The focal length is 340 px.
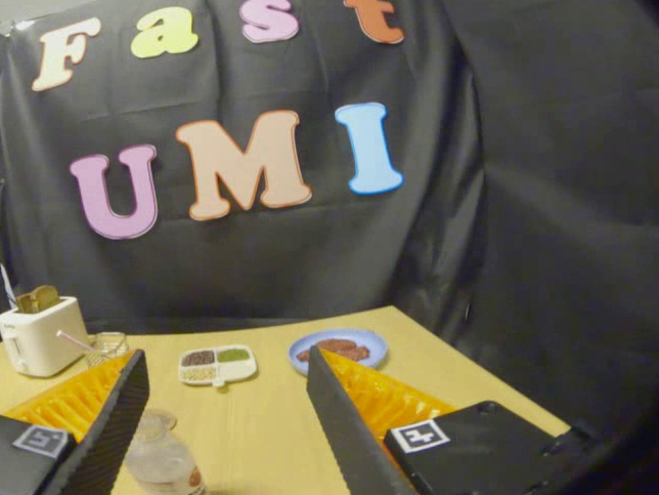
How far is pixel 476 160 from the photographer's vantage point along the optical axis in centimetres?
97.3

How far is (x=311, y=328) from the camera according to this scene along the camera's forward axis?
80.4cm

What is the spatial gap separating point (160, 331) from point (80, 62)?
43.47 inches

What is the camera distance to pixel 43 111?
733 millimetres

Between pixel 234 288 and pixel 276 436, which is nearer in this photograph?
pixel 276 436

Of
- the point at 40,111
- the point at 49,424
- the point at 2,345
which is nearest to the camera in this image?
the point at 49,424

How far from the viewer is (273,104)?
0.88 m

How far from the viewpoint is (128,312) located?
90.3 cm

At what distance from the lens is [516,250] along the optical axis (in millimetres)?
917

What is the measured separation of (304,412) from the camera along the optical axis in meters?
0.47

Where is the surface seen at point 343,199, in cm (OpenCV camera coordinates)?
(4.3, -15.5, 95.2)

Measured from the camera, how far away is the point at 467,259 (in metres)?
1.00

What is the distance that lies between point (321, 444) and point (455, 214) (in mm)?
823

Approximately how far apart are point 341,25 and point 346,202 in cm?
68.3

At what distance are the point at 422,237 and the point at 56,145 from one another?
1215 millimetres

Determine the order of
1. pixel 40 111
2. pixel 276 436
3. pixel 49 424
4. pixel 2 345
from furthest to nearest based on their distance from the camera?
1. pixel 40 111
2. pixel 2 345
3. pixel 276 436
4. pixel 49 424

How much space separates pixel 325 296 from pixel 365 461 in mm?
904

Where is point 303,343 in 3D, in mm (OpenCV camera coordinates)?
(-47, 237, 699)

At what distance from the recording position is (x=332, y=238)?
37.91 inches

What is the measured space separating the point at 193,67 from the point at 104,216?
606mm

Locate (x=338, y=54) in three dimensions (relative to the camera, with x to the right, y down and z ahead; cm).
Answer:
(7.1, -67.7, 89.4)

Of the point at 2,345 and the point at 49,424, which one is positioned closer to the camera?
the point at 49,424

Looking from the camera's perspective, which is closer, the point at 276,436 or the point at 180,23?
the point at 276,436
